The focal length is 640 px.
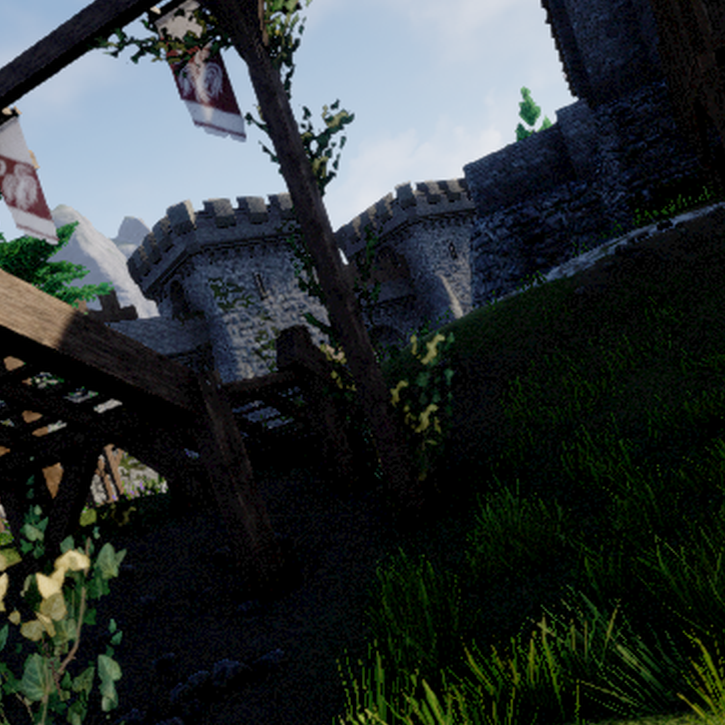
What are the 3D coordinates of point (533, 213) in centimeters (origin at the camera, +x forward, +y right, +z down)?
(2015, 549, -470)

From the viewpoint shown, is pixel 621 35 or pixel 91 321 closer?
pixel 91 321

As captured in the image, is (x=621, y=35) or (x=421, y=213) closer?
(x=621, y=35)

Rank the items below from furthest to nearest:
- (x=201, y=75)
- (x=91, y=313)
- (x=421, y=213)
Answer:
(x=421, y=213) → (x=91, y=313) → (x=201, y=75)

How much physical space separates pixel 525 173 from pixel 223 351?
27.2 m

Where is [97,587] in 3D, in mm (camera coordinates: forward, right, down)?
(2580, -1039, 896)

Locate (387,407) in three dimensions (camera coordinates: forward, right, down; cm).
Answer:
(797, 34, 57)

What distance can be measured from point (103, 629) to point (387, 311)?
49.1 metres

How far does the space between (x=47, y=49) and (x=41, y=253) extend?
545 cm

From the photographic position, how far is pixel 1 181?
35.5 ft

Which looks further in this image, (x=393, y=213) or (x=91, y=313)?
(x=393, y=213)

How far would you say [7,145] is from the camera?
10697 mm

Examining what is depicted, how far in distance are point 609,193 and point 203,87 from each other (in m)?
14.1

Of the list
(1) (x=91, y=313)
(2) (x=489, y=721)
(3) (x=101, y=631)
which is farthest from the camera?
(1) (x=91, y=313)

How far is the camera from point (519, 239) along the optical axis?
66.2 ft

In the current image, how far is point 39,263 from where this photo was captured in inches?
543

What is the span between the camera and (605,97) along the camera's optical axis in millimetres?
20468

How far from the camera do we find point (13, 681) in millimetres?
2729

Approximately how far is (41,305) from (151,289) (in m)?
46.4

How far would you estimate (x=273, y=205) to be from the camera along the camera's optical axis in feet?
154

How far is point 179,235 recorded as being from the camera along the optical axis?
141ft

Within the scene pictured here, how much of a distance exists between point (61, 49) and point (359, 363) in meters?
6.06

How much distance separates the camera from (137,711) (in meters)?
4.81
